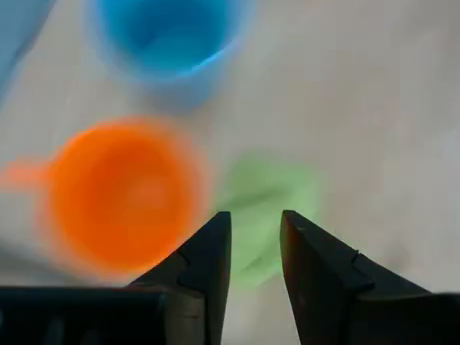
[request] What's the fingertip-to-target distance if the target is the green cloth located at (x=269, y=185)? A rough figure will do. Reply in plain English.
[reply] Straight-line range from the fingertips to the green cloth: 30 cm.
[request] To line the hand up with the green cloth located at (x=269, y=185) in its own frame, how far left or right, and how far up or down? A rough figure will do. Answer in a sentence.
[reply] To center the green cloth located at (x=269, y=185) on the tool axis, the gripper moves 4 cm right and 10 cm down.
